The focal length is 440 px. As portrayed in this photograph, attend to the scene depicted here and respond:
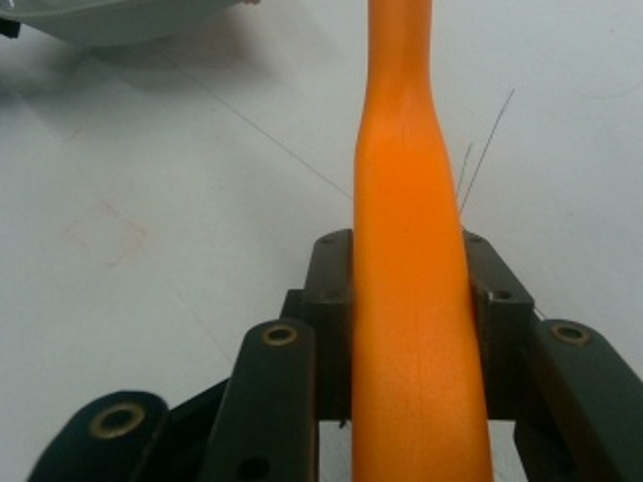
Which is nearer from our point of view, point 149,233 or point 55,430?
point 55,430

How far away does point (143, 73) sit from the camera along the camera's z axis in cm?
31.7

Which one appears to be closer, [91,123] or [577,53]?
[577,53]

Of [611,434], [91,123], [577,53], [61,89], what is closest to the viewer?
[611,434]

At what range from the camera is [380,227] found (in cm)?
9.2

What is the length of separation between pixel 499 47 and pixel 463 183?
0.384ft

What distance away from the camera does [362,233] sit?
93 mm

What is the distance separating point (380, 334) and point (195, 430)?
3.4 cm

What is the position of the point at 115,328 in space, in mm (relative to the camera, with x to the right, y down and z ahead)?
(-91, 39, 201)

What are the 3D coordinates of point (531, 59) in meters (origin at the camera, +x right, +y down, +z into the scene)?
(0.128, -0.111, 0.254)

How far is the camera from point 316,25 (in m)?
0.313

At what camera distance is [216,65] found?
0.305 m

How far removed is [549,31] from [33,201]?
1.076 ft

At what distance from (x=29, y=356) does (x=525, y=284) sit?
0.216 metres

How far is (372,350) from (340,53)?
255mm

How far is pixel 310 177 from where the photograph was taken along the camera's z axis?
230 mm

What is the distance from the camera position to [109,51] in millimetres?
342

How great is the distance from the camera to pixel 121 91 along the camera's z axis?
309 mm

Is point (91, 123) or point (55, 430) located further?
point (91, 123)

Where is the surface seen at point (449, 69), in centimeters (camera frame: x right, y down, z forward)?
(7.8, -10.5, 26.1)

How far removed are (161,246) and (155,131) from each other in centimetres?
9.0

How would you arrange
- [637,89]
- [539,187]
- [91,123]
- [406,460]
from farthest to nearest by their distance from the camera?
[91,123], [637,89], [539,187], [406,460]

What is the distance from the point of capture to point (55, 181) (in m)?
0.265
